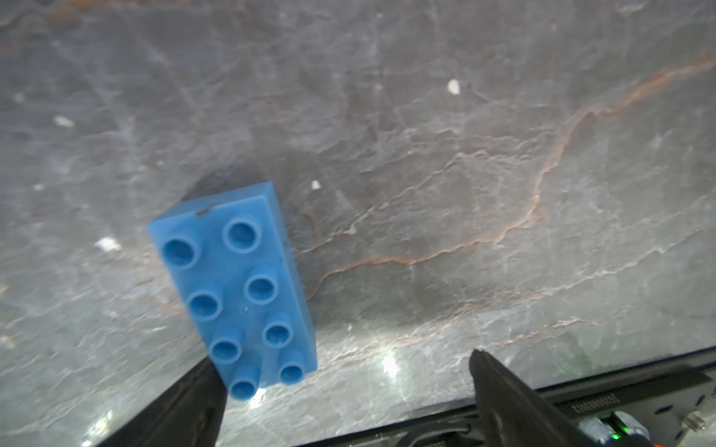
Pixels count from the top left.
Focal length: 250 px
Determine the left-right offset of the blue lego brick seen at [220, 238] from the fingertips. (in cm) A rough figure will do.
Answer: left by 4
